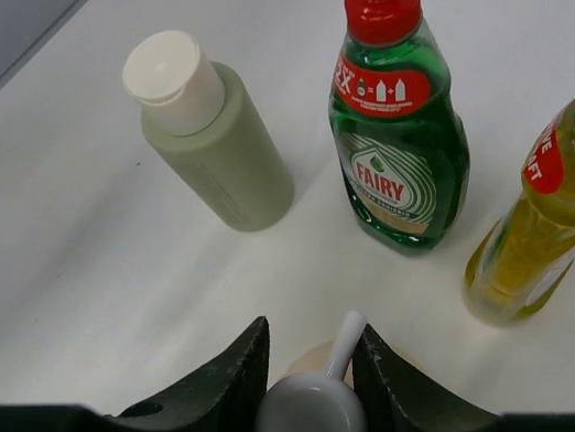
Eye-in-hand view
grip width for the cream cylinder: 7 cm
farther from viewpoint the yellow bottle at column 564, row 186 vs the cream cylinder: the cream cylinder
Euclidean the green bottle at column 399, row 143–the cream cylinder at column 206, row 131: 11 cm
the cream cylinder actual length: 16 cm
the green bottle at column 399, row 143 distance from viewpoint: 22 cm
